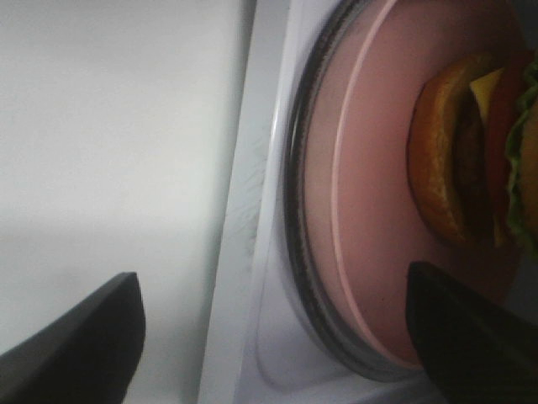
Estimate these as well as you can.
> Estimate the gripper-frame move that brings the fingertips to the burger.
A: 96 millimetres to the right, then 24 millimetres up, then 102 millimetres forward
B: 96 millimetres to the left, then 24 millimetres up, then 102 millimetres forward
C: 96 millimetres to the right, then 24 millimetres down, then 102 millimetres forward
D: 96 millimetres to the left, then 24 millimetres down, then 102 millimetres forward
A
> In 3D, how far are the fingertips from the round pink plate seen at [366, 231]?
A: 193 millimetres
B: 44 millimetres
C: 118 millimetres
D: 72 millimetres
C
